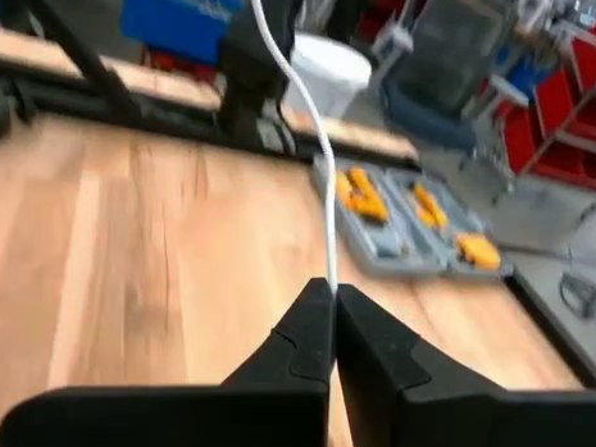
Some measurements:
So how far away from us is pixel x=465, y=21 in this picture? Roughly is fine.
~87 in
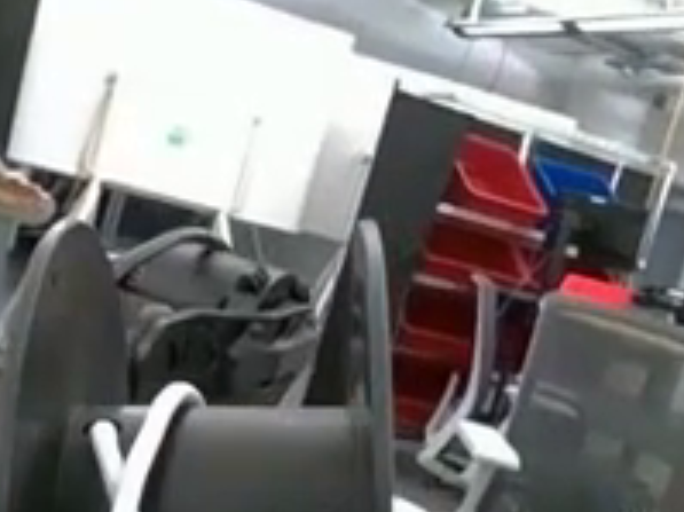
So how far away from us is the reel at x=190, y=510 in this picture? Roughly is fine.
~5 in
